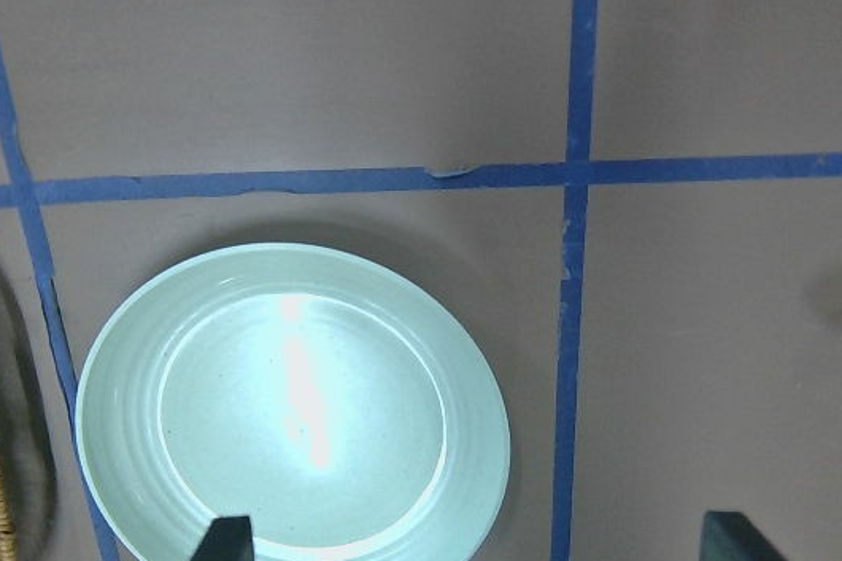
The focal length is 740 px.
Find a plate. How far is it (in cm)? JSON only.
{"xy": [288, 385], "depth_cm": 34.5}
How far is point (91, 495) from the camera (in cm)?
37.9
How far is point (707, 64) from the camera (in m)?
0.293
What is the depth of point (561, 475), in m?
0.366
